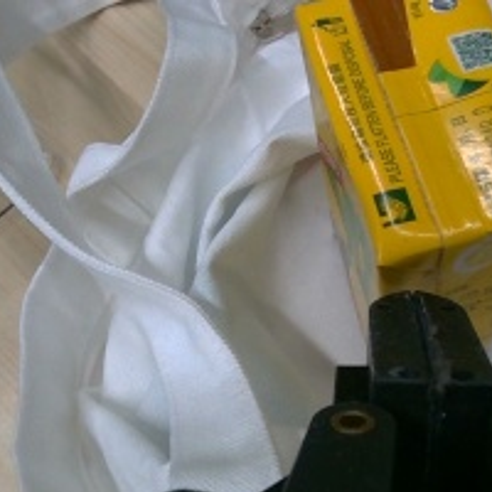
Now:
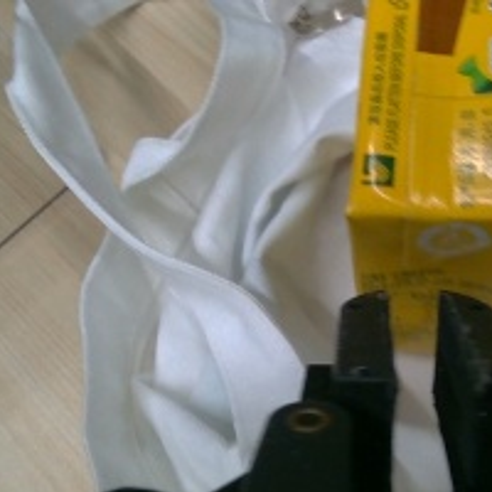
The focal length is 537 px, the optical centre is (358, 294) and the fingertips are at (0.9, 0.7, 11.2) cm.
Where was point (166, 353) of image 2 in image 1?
[114, 364]
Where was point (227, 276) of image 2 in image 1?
[174, 285]
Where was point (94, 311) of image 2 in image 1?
[38, 322]
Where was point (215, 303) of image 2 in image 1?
[160, 313]
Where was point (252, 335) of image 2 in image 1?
[196, 345]
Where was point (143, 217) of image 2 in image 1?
[94, 225]
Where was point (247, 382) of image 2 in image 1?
[189, 394]
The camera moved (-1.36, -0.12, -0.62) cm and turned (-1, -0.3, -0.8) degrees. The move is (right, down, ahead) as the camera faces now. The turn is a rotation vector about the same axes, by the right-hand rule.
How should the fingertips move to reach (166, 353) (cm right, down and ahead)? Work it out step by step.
Match in image 1: (114, 364)
Lens distortion: small
Without the rotation = (114, 364) rotated by (1, 0.3, 0.8) degrees = (117, 351)
Parallax in x = 117 − 166 = -49 px
Pixels from centre = 117 − 358 = -241 px
Depth = (focal length × move right − pixels from centre × move ahead) / parallax = (537 × (-1.36) − (-241) × (-0.62)) / (-49) = (-730.32 − 149.42) / (-49) = -879.74 / (-49) = 18.0 cm
Right of the camera = (x − centre x) × depth / focal length = (166 − 358) × 18.0 / 537 = -6.4 cm
Down from the camera = (y − centre y) × depth / focal length = (353 − 294) × 18.0 / 537 = 2.0 cm
Offset = (right, down, depth) − fingertips = (-6.4, 2.0, 18.0) − (0.9, 0.7, 11.2) = (-7.3, 1.3, 6.8) cm
Between the fingers? no
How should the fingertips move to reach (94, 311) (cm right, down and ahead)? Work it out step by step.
Match in image 1: (38, 322)
Lens distortion: small
Without the rotation = (38, 322) rotated by (1, 0.3, 0.8) degrees = (42, 308)
Parallax in x = 42 − 94 = -52 px
Pixels from centre = 42 − 358 = -316 px
Depth = (focal length × move right − pixels from centre × move ahead) / parallax = (537 × (-1.36) − (-316) × (-0.62)) / (-52) = (-730.32 − 195.92) / (-52) = -926.24 / (-52) = 17.8 cm
Right of the camera = (x − centre x) × depth / focal length = (94 − 358) × 17.8 / 537 = -8.8 cm
Down from the camera = (y − centre y) × depth / focal length = (311 − 294) × 17.8 / 537 = 0.6 cm
Offset = (right, down, depth) − fingertips = (-8.8, 0.6, 17.8) − (0.9, 0.7, 11.2) = (-9.7, -0.1, 6.6) cm
Between the fingers? no
